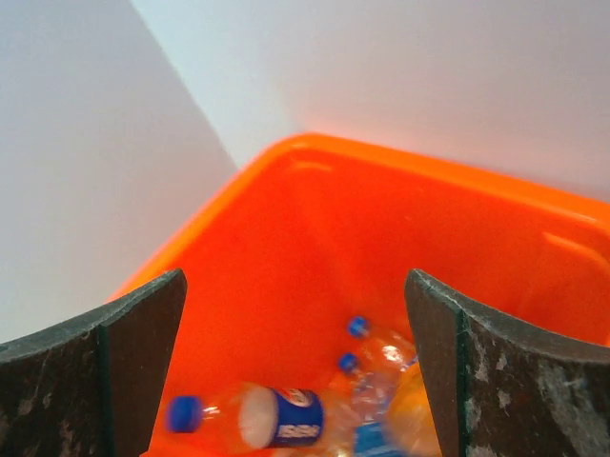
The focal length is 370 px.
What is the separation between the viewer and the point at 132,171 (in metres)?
0.414

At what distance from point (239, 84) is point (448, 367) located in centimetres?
33.5

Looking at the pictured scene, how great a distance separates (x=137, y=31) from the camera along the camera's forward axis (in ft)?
1.241

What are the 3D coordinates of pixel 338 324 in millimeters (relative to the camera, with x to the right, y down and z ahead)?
(39, 117, 471)

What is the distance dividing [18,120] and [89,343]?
0.341 meters

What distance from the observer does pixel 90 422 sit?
0.086 metres

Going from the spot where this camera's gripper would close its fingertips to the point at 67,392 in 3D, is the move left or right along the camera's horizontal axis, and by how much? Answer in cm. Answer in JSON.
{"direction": "left", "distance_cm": 4.5}

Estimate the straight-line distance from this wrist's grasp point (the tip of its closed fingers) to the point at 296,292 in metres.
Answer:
0.266

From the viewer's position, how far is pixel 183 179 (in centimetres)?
46.4

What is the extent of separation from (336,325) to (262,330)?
0.118m

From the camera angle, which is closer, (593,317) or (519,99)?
(519,99)

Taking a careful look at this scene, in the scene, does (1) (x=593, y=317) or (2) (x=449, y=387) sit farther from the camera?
(1) (x=593, y=317)

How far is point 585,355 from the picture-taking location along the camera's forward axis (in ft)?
0.203

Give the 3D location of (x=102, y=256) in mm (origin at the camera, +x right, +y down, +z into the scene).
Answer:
(-231, 28, 416)

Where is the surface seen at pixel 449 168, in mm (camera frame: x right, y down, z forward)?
(99, -45, 262)

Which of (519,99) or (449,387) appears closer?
(449,387)

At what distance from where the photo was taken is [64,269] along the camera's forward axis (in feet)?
1.281

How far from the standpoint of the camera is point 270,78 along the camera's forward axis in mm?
330

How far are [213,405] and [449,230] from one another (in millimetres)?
254

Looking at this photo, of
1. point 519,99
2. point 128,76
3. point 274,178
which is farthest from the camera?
point 128,76

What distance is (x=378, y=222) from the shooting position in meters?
0.344

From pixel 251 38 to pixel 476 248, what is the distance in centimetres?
24.6

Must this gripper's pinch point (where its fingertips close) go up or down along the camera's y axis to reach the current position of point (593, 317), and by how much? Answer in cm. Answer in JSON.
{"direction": "down", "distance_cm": 3.4}

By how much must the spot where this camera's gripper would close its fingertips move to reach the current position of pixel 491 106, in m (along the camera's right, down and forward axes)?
(0.113, -0.093, 0.068)

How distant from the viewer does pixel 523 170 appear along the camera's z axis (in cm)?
23.7

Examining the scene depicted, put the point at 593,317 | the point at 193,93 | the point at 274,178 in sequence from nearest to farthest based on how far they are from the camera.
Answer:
the point at 593,317 < the point at 274,178 < the point at 193,93

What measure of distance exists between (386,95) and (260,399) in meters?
0.280
